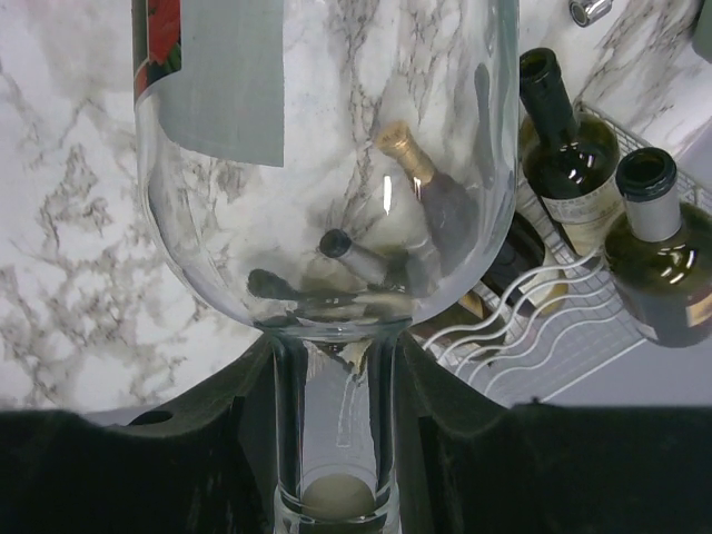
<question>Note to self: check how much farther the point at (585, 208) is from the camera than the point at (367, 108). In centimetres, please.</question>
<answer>29.0</answer>
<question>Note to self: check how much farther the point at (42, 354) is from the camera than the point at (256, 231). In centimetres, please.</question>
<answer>30.3</answer>
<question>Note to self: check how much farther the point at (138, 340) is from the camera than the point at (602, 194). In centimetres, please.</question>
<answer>6.2</answer>
